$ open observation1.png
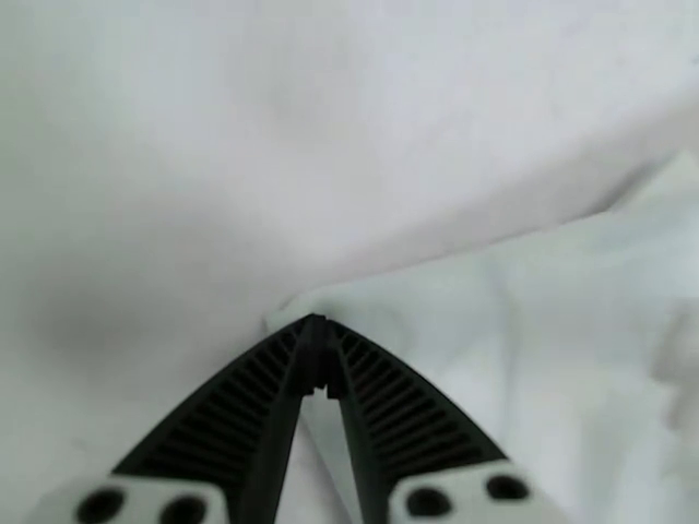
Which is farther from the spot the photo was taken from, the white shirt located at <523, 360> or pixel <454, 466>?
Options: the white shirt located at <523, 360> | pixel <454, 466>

the white shirt located at <523, 360>

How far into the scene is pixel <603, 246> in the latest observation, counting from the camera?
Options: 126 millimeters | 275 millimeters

126 millimeters

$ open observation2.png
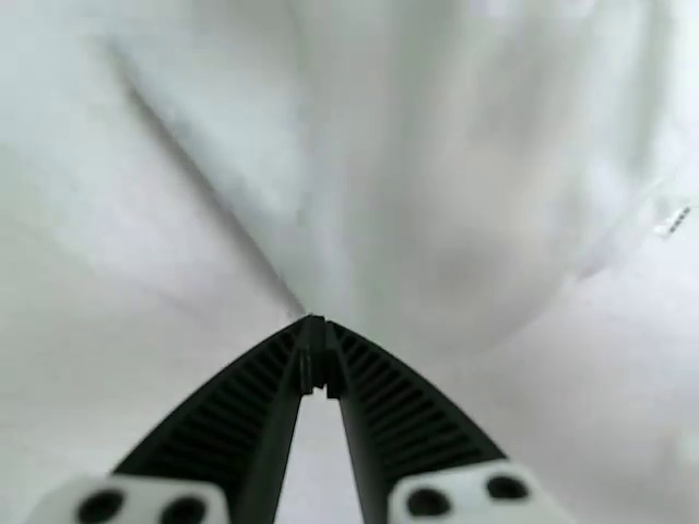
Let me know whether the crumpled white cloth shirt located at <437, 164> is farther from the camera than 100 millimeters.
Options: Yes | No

Yes

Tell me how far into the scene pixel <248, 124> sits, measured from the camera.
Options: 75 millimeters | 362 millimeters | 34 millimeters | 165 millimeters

165 millimeters

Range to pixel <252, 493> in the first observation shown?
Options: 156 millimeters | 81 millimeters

81 millimeters

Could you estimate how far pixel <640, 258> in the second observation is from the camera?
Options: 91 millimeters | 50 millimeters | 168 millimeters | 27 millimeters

168 millimeters

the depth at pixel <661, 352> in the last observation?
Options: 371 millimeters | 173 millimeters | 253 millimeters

173 millimeters

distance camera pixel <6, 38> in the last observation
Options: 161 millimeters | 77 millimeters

161 millimeters

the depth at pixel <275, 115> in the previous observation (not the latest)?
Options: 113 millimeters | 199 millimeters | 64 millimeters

113 millimeters

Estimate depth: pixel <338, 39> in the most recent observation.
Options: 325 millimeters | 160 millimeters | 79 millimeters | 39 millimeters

160 millimeters

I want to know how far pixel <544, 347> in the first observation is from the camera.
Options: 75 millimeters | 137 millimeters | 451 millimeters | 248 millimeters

137 millimeters

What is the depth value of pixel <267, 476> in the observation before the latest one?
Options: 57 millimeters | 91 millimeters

91 millimeters

